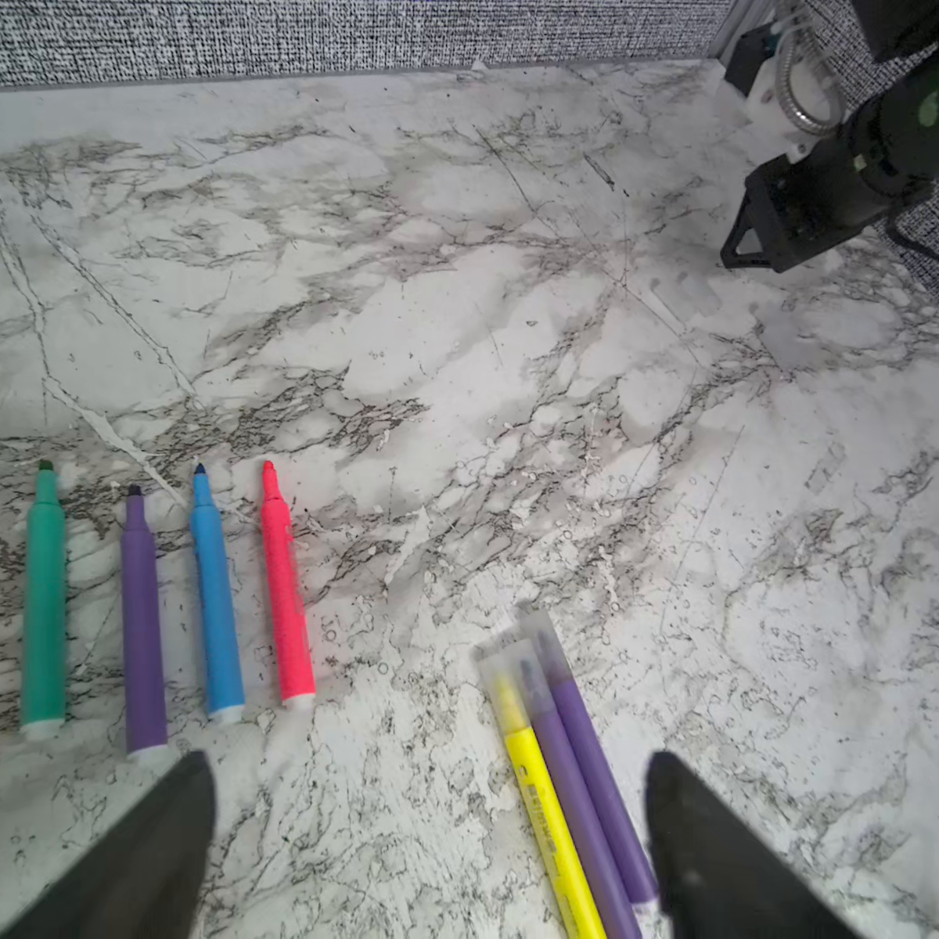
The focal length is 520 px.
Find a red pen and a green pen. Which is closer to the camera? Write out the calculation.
Red pen: pixel (289, 624), depth ≈ 25.1 cm
Green pen: pixel (44, 706), depth ≈ 21.7 cm
Comparison: 21.7 < 25.1
Closer to the camera: green pen
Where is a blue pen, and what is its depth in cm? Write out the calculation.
Position in the image: (221, 647)
Edges: (203, 466), (228, 722)
Span in the image = √((228 − 203)² + (722 − 466)²) = 257 px
Real span ≈ 11.9 cm
Depth = focal length × real span / span in the image = 520 × 11.9 / 257 = 24.1 cm
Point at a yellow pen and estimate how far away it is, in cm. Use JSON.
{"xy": [555, 843], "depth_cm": 23.8}
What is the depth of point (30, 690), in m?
0.22
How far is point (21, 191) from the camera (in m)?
0.34
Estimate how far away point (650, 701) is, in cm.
28.7
